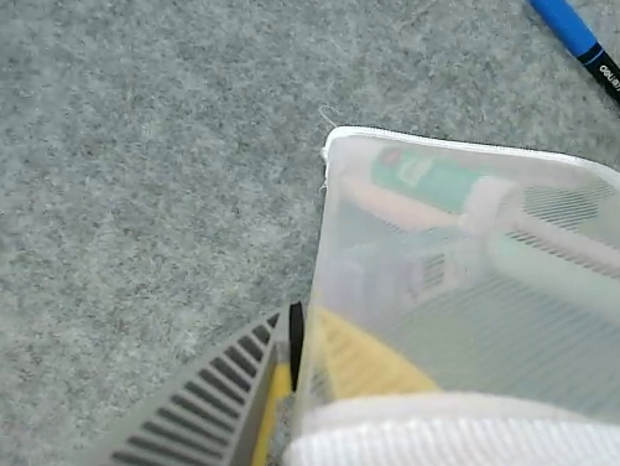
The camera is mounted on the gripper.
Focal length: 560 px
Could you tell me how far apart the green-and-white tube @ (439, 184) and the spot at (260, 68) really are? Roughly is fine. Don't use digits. four inches
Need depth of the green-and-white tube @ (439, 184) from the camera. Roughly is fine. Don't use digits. eight inches
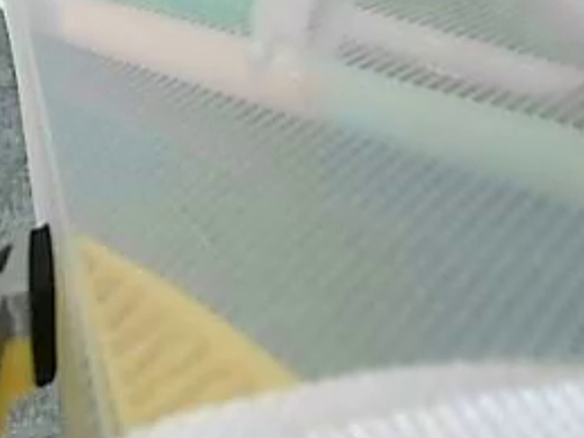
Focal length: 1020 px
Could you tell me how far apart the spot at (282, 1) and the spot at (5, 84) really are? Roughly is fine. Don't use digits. three inches
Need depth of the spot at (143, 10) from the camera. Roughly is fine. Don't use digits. nine inches
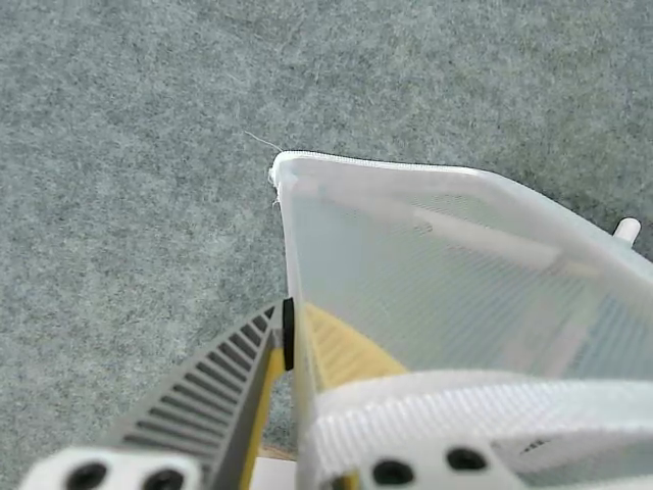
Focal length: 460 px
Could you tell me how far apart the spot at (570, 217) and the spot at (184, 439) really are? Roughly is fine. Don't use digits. nine inches
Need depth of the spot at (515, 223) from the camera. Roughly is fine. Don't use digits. eight inches
